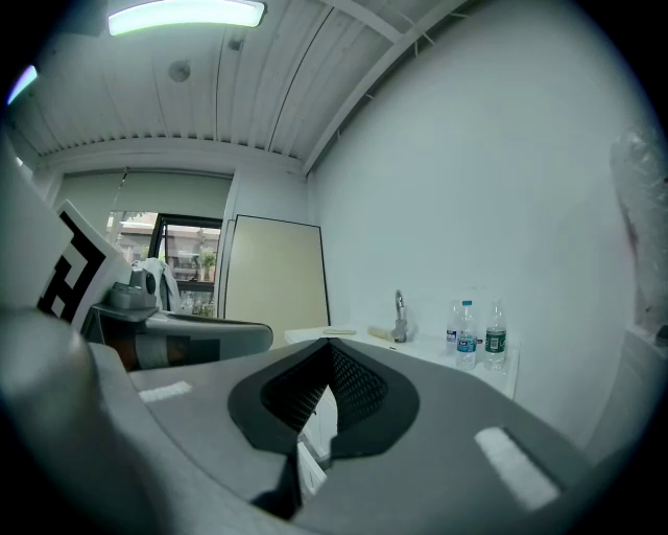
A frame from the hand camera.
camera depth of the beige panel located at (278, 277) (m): 1.409
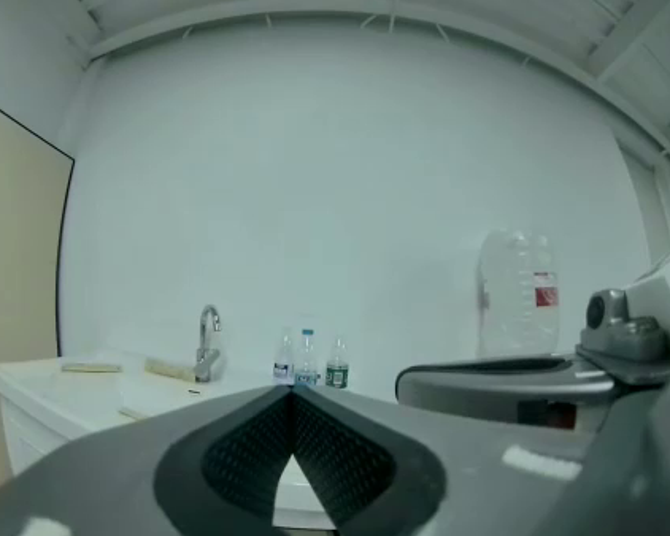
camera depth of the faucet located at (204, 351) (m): 0.684
